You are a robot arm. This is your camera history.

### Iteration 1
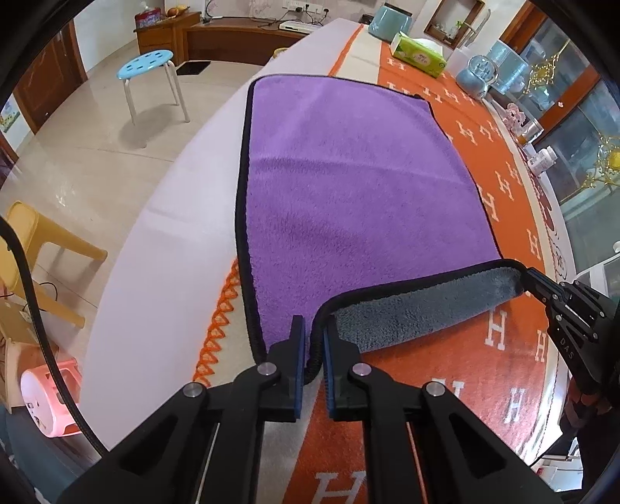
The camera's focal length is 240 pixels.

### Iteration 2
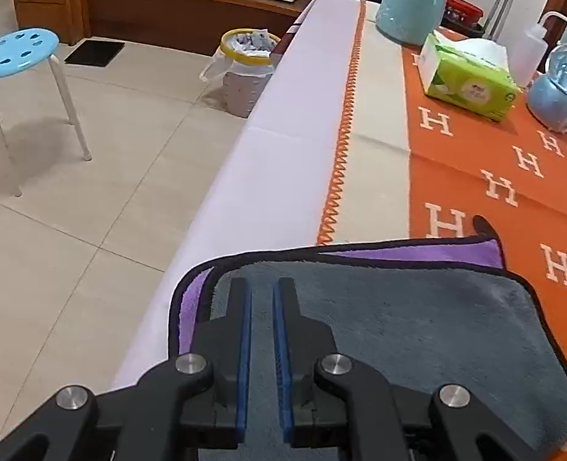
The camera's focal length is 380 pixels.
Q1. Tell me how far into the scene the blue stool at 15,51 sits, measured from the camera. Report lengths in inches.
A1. Approximately 33.3 in.

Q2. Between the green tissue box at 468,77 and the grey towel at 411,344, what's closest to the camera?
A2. The grey towel.

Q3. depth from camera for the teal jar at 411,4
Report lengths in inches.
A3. Approximately 20.1 in.

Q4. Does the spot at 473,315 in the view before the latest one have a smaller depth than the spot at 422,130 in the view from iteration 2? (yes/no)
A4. Yes.

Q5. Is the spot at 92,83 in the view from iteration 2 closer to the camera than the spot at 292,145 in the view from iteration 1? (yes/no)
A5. No.

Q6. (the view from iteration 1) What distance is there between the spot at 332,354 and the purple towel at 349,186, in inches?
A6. Approximately 5.9 in.

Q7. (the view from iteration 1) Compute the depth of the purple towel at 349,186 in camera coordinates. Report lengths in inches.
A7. Approximately 7.7 in.

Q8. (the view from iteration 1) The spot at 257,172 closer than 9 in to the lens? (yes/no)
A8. Yes.

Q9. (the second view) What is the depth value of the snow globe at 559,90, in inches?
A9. Approximately 18.6 in.

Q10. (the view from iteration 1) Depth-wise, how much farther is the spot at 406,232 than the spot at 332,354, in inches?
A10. Approximately 4.3 in.

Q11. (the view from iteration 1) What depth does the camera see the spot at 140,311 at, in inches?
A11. Approximately 5.2 in.

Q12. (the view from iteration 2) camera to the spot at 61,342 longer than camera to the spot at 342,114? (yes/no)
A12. Yes.

